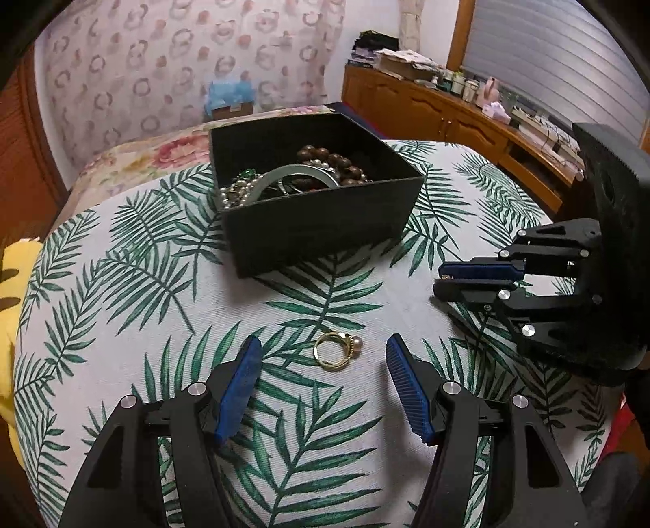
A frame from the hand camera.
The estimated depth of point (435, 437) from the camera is 61 mm.
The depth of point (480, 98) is 1006 mm.
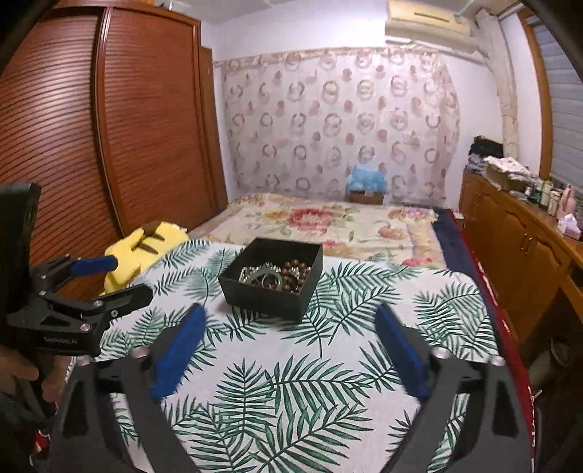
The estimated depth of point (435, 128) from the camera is 1499 mm.
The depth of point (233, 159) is 2285 mm.
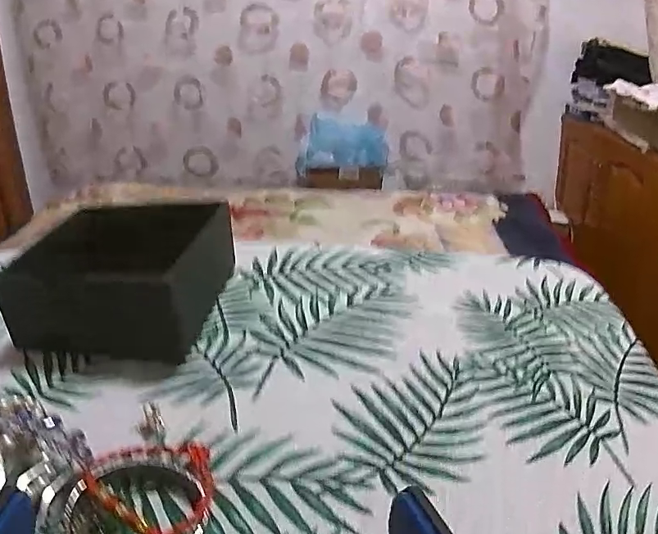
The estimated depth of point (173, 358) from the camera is 280 mm.
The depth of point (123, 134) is 2131 mm.
